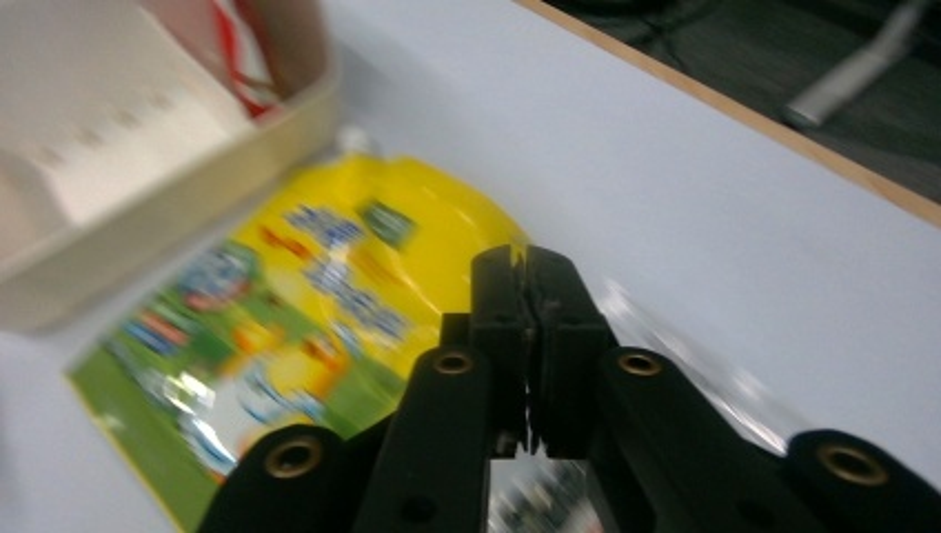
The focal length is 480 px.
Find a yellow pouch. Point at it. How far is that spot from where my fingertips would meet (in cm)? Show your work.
Where the fingertips would meet: pixel (507, 294), depth ≈ 11.2 cm
Yellow pouch: pixel (322, 300), depth ≈ 22.9 cm
Forward = object depth - fingertip depth = 22.9 - 11.2 = 11.7 cm
Right of the fingertips ≈ -7.8 cm
Down from the fingertips ≈ 1.0 cm
Distance = sqrt(forward^2 + right^2 + down^2) = sqrt(11.7^2 + (-7.8)^2 + 1.0^2) = 14.1 cm
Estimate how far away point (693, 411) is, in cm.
6.0
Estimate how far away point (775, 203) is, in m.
0.274
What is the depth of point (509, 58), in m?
0.355
